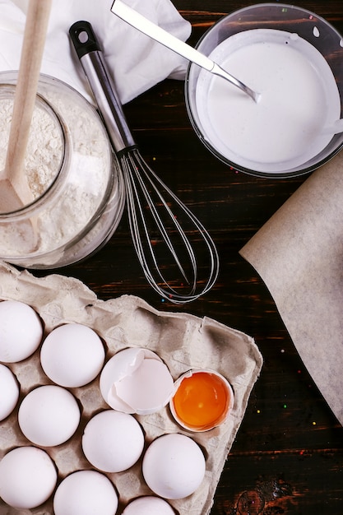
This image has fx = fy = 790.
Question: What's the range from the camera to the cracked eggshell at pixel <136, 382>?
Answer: 52.4cm.

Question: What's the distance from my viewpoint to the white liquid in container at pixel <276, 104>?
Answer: 54.7cm.

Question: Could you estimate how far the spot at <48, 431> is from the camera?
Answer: 51.0cm.

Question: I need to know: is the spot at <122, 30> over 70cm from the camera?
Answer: No.

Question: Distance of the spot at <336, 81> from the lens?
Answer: 56.3cm.

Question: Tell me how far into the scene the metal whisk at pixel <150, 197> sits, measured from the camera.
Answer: 58.4cm.

